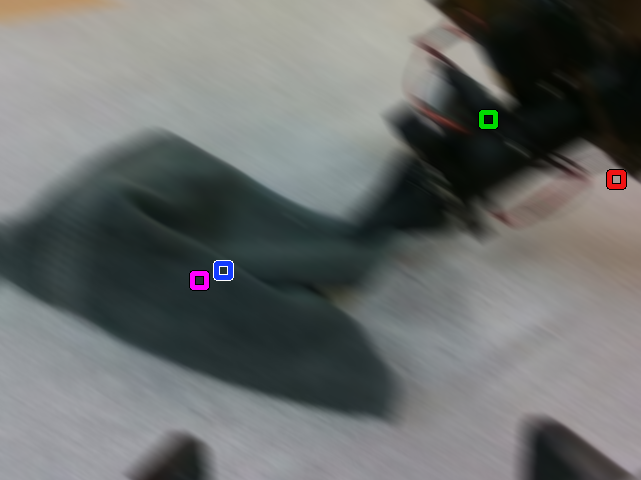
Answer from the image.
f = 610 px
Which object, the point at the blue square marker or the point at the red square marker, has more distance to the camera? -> The point at the red square marker
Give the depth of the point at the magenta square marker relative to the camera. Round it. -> 35 centimeters
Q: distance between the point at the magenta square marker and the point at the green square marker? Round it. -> 18 centimeters
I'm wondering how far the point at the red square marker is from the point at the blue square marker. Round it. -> 40 centimeters
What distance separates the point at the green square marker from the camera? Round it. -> 33 centimeters
